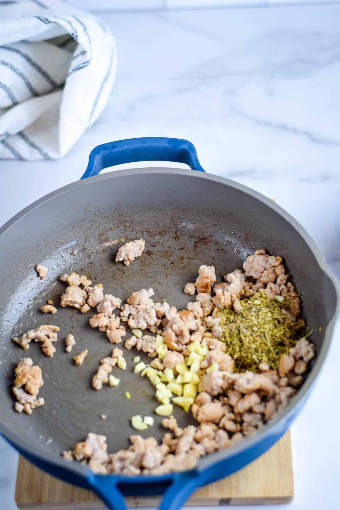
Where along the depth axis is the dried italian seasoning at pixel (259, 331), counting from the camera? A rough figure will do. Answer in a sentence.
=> From where the picture was taken, the dried italian seasoning at pixel (259, 331) is about 62 cm away.
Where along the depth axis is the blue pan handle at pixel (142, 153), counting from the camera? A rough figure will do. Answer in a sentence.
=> From where the picture was taken, the blue pan handle at pixel (142, 153) is about 67 cm away.
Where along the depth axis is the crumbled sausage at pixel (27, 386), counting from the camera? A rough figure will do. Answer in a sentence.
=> From where the picture was taken, the crumbled sausage at pixel (27, 386) is about 62 cm away.
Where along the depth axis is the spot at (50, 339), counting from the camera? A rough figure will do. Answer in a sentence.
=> From where the picture was taken, the spot at (50, 339) is about 65 cm away.
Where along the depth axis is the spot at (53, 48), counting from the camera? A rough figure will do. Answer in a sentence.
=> From where the picture was taken, the spot at (53, 48) is about 77 cm away.
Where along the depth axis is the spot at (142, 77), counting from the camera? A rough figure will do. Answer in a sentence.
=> From where the picture was taken, the spot at (142, 77) is about 84 cm away.
